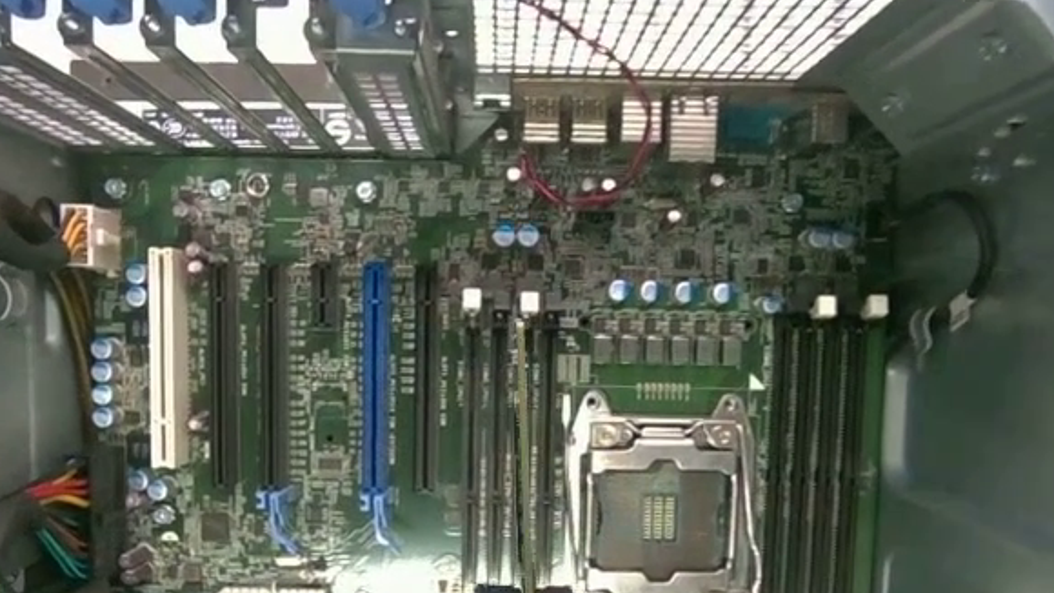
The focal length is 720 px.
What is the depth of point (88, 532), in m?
0.273
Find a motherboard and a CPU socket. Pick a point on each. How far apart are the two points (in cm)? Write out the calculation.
Motherboard: pixel (400, 388), depth ≈ 29.2 cm
CPU socket: pixel (664, 548), depth ≈ 29.5 cm
Gap in the image plane ≈ 12.7 cm
Depth gap = 29.5 − 29.2 = 0.3 cm
Total distance = √(gap in the image plane² + depth gap²) = √(12.7² + 0.3²) = 12.7 cm
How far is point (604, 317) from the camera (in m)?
0.290
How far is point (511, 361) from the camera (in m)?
0.291
